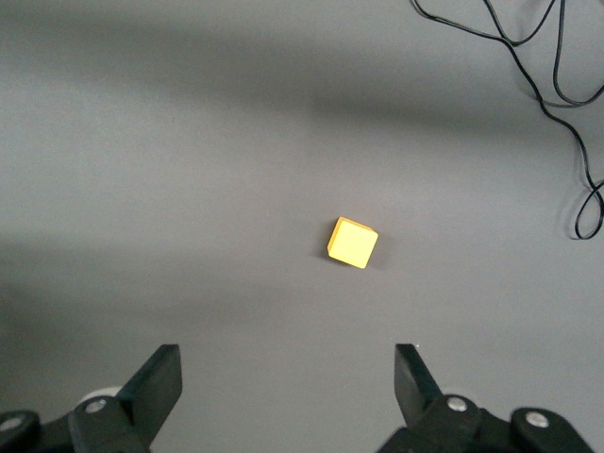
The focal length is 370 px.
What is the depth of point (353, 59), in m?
0.487
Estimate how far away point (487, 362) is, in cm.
54.3
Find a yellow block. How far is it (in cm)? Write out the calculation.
Position in the image: (353, 240)
Edge pixels: (332, 235), (372, 251)
Size in the image = √((372 - 332)² + (251 - 235)²) = 43 px
Real size ≈ 5.4 cm
Depth = focal length × real size / size in the image = 370 × 5.4 / 43 = 46.5 cm
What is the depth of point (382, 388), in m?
0.549
